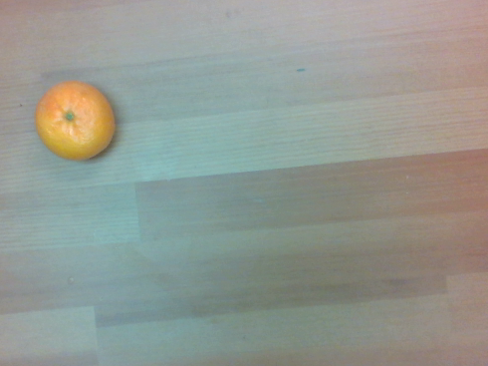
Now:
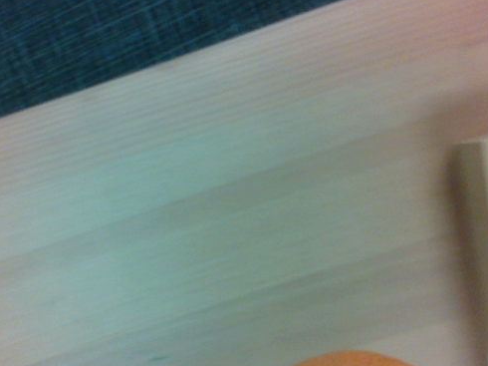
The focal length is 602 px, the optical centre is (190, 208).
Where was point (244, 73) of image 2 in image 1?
out of view
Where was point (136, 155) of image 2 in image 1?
out of view
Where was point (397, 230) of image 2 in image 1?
[418, 19]
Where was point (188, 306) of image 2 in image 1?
[268, 44]
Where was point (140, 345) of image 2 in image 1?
[230, 64]
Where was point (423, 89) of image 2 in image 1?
out of view
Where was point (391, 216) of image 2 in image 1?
[416, 9]
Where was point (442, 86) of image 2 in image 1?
out of view
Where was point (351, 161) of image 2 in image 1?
out of view
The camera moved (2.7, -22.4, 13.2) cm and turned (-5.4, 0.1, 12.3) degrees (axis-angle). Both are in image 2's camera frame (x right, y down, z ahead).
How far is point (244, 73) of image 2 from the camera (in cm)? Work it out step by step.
Match in image 1: out of view, so can't triangulate
Depth by eye ≈ 29.9 cm
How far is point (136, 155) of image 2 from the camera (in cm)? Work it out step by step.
Match in image 1: out of view, so can't triangulate
Depth by eye ≈ 30.3 cm
